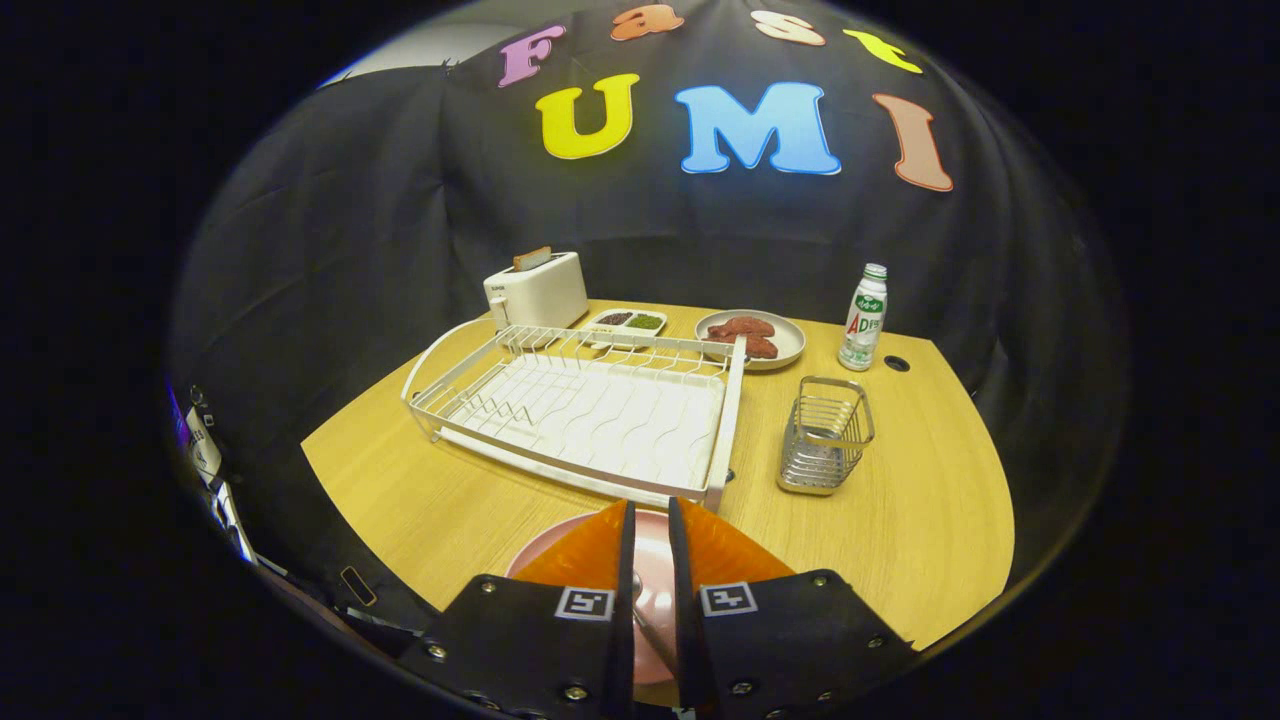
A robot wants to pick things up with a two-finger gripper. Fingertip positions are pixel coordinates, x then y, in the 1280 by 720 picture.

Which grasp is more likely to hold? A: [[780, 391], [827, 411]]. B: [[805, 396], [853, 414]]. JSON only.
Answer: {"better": "A", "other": "too_narrow"}

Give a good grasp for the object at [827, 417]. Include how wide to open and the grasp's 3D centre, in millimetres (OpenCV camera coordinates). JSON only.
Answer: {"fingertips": [[782, 430], [865, 460]], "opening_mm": 90, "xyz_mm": [162, 77, 265]}

